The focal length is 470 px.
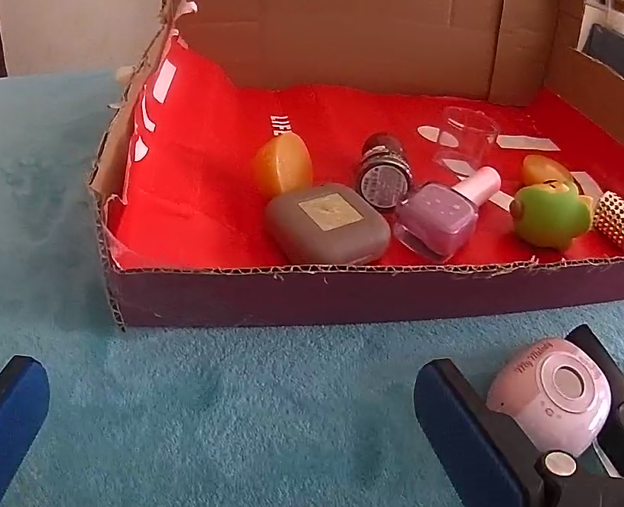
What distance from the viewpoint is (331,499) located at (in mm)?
132

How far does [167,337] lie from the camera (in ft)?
0.568

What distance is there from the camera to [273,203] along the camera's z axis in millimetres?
215

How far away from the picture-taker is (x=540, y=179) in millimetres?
273

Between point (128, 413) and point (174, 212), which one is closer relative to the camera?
point (128, 413)

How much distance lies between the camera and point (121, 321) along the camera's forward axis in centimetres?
16.3

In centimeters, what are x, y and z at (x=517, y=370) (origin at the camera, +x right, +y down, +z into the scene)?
(7.5, 4.2, 15.4)

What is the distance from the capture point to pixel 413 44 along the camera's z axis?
369mm

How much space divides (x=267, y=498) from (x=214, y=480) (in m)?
0.017

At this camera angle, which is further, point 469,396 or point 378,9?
point 378,9

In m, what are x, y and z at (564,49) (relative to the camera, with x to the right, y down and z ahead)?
(0.247, -0.184, 0.368)

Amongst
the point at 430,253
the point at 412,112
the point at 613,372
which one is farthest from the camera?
the point at 412,112

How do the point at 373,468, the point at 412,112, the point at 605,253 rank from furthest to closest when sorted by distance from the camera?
the point at 412,112, the point at 605,253, the point at 373,468

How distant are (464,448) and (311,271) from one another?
0.078 metres

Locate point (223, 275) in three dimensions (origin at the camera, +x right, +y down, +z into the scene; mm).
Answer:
(-28, 7, 148)

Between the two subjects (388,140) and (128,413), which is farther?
(388,140)

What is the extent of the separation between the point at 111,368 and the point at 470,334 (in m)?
0.146

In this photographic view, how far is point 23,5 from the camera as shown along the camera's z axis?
1024 mm

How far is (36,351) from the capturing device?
0.512 feet

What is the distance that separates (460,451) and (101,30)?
137.8 centimetres

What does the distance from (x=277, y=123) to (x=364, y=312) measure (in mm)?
190

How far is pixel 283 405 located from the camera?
157 millimetres

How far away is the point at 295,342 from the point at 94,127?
23.8 cm
